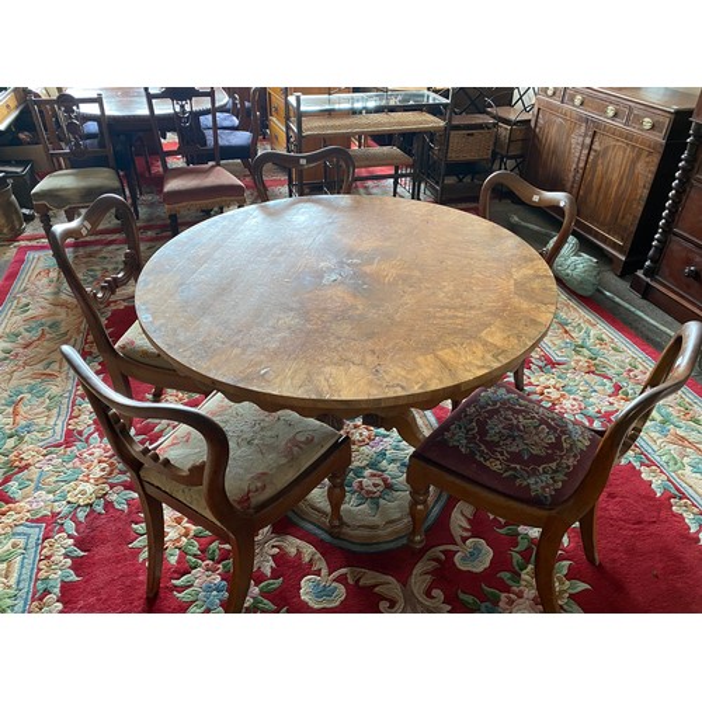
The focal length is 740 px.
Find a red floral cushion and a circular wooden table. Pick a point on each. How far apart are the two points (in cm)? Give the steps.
Red floral cushion: at (513, 447), depth ≈ 183.1 cm
Circular wooden table: at (346, 305), depth ≈ 185.8 cm
Offset in the image plane ≈ 54.7 cm
Depth offset = 185.8 - 183.1 = 2.7 cm
Distance = sqrt(offset in the image plane^2 + depth offset^2) = sqrt(54.7^2 + 2.7^2) = 54.8 cm
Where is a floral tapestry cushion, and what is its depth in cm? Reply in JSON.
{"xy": [247, 452], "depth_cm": 182.2}
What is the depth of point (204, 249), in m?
2.117
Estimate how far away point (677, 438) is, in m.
2.488
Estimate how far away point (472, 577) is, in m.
2.046
